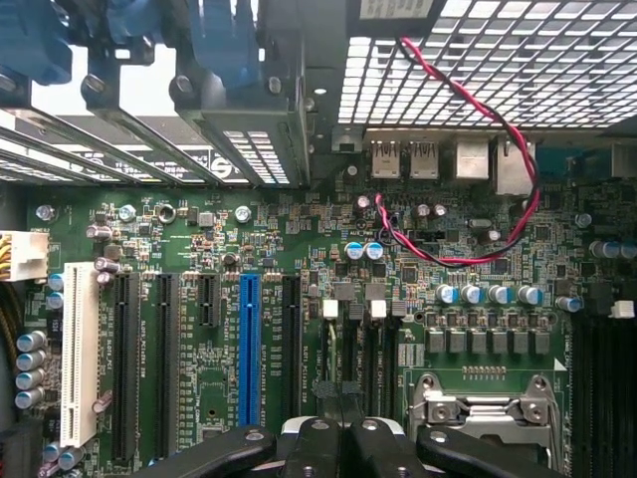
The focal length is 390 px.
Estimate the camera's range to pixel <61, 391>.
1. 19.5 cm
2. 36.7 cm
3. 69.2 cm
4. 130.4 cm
1. 19.5 cm
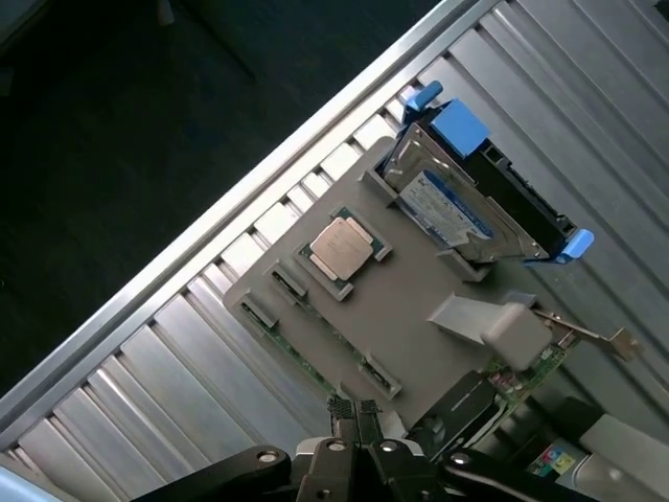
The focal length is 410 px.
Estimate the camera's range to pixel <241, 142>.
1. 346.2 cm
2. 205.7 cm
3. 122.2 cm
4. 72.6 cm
3. 122.2 cm
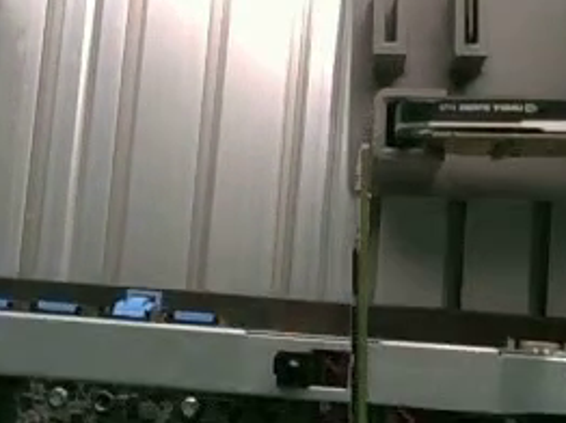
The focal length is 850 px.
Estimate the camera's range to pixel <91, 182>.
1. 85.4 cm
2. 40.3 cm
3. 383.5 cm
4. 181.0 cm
2. 40.3 cm
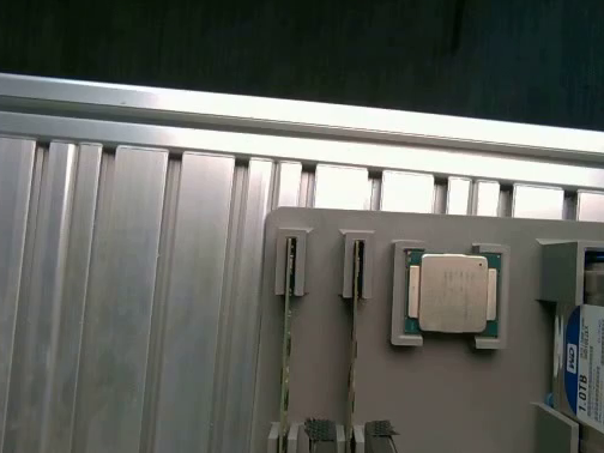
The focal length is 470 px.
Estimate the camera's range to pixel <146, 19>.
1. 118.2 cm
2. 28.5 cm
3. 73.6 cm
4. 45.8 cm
1. 118.2 cm
